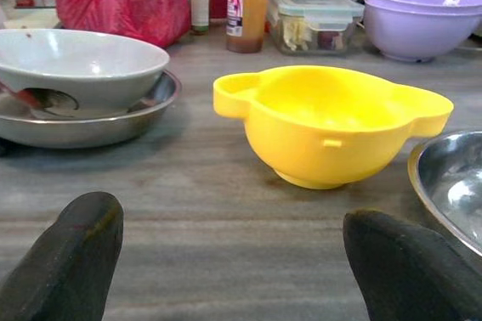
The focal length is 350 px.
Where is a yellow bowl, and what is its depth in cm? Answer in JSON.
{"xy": [364, 121], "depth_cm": 25.6}
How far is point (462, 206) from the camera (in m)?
0.21
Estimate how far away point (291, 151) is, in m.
0.21
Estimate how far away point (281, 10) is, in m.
0.46
